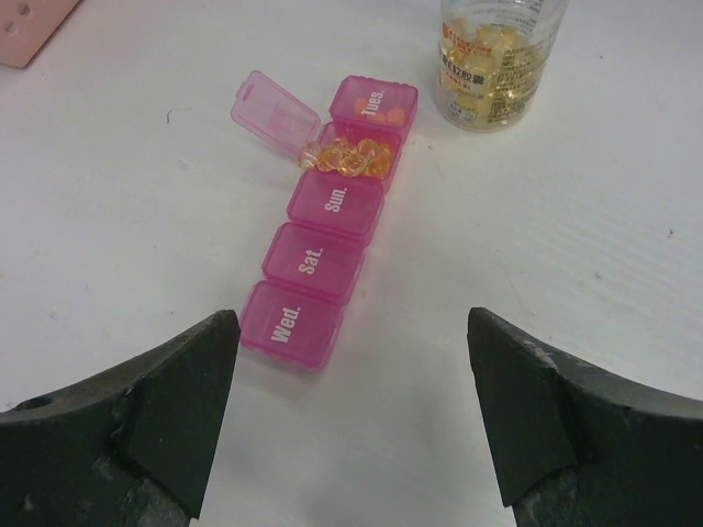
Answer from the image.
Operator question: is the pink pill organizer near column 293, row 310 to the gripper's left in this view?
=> yes
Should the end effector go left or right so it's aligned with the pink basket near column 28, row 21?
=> left
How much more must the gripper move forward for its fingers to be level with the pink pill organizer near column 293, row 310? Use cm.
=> 1.5
